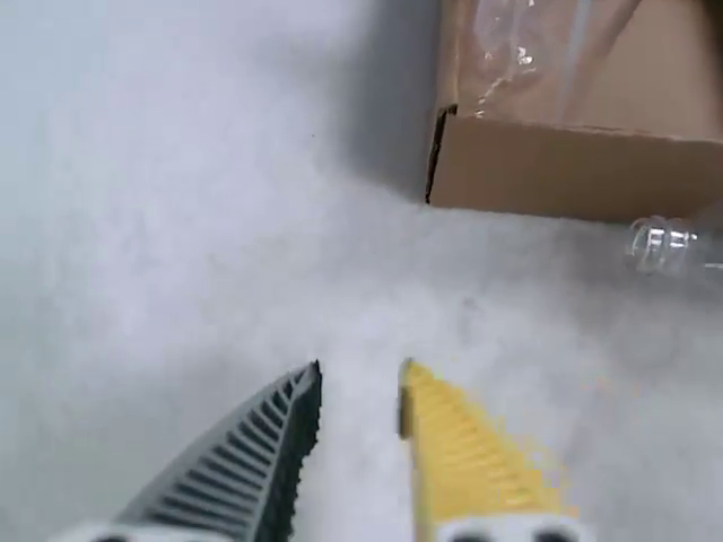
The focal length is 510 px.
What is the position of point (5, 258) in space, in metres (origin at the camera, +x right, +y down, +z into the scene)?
(-0.139, -0.006, 0.198)

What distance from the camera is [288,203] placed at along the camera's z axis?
0.673ft

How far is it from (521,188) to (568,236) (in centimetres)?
2.7

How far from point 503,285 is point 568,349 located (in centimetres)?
3.2

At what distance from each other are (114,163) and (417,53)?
142 millimetres

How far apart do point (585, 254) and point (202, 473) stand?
159 mm

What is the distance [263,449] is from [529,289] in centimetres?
12.5

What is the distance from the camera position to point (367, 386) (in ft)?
0.579

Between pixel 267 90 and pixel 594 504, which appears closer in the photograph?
pixel 594 504

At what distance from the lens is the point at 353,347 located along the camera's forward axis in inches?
7.16

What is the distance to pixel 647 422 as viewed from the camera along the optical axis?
169 millimetres

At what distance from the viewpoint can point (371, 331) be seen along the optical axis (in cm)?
18.4

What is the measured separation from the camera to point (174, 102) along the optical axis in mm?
225

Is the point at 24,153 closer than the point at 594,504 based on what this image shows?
No

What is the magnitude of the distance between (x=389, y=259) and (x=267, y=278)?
47mm

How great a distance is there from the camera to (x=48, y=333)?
0.187m

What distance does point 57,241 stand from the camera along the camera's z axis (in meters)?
0.201

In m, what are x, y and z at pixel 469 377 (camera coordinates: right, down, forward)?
(0.037, 0.036, 0.177)

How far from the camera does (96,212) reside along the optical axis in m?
0.206

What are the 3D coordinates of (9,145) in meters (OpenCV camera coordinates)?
(-0.153, -0.055, 0.220)
